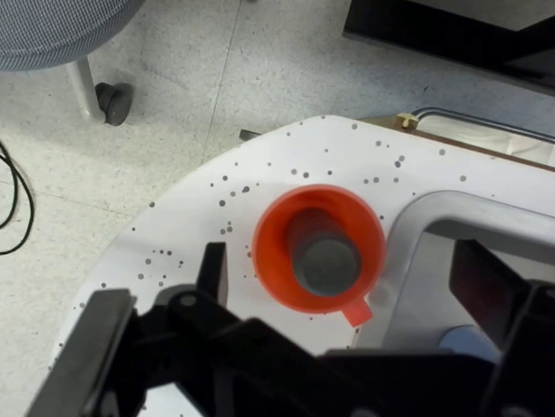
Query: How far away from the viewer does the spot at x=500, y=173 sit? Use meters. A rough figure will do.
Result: 0.21 meters
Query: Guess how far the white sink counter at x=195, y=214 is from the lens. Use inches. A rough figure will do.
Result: 9 inches
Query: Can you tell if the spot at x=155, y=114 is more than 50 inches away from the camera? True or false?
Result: false
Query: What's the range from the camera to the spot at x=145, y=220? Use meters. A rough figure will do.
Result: 0.22 meters
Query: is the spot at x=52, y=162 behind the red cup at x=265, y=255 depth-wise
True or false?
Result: true
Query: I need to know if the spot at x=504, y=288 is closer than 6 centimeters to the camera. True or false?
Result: false
